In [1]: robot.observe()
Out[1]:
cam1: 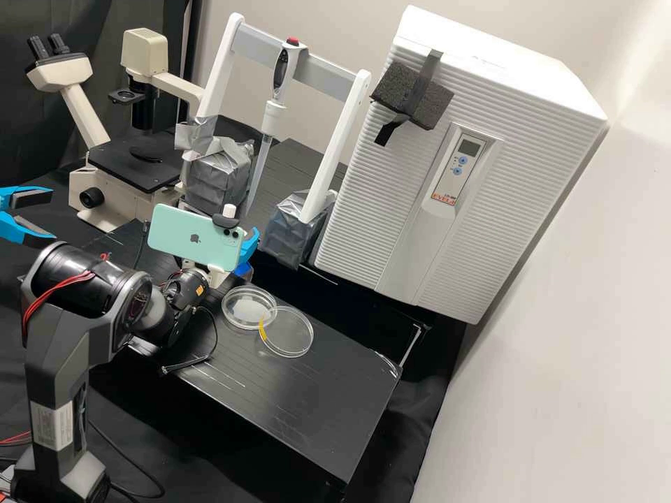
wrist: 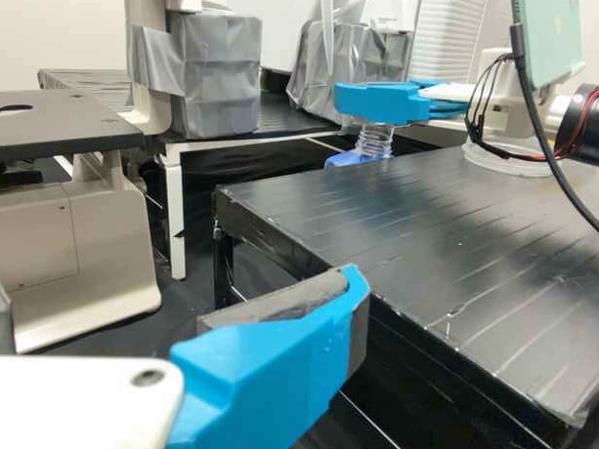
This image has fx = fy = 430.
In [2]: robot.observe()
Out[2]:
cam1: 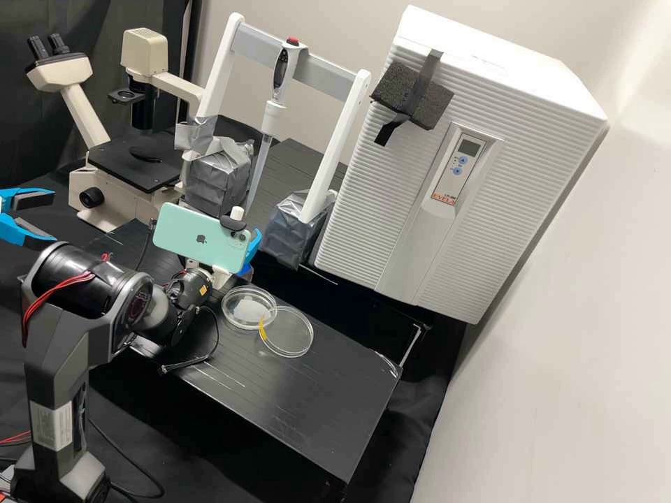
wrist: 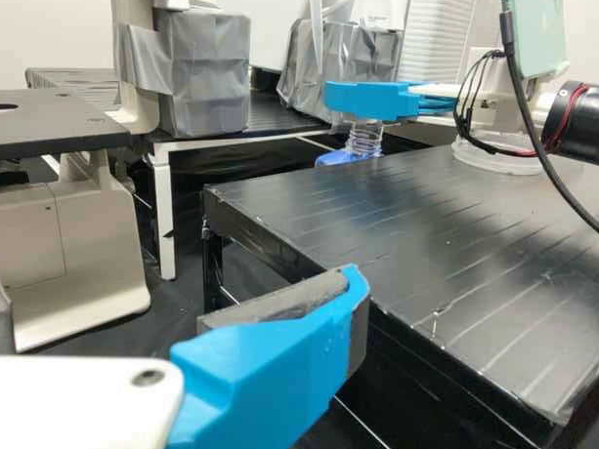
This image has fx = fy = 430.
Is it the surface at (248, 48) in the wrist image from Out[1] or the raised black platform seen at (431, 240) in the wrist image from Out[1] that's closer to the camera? the raised black platform seen at (431, 240) in the wrist image from Out[1]
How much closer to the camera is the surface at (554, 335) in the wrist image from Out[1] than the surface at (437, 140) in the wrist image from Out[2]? 54.5 centimeters
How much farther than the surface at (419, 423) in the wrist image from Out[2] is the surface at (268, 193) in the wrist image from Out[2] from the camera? 11.2 centimeters
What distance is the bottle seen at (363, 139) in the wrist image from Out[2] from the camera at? 43.4 centimeters
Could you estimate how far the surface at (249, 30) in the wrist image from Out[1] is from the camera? 40.0 centimeters
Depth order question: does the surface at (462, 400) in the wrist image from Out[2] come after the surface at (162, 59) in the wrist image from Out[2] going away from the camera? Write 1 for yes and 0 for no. 0
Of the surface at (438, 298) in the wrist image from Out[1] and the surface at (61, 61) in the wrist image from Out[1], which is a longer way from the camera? the surface at (61, 61) in the wrist image from Out[1]
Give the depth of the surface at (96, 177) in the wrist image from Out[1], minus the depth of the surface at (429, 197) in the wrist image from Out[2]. 6.1 centimeters
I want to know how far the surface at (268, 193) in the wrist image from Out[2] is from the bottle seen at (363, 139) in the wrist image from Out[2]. 16.7 centimeters
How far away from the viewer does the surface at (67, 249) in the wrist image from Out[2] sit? 36.1 centimeters
